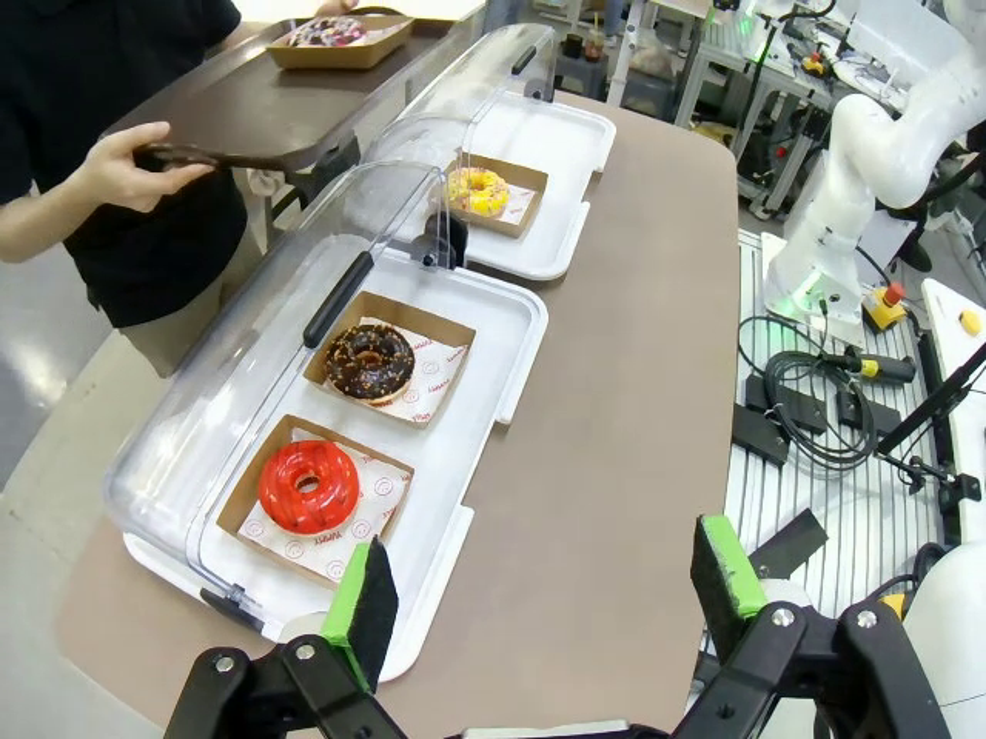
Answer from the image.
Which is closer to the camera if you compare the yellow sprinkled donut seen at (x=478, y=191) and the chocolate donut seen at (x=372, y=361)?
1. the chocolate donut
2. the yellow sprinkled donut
1
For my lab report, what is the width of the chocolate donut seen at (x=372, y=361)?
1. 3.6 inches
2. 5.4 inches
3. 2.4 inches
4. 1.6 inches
1
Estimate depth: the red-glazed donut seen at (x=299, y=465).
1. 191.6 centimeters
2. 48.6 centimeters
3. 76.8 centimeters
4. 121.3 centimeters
2
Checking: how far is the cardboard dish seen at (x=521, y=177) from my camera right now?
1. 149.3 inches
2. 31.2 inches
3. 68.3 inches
2
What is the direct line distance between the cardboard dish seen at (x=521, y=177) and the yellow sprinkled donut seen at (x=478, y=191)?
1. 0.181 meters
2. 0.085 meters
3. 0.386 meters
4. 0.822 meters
2
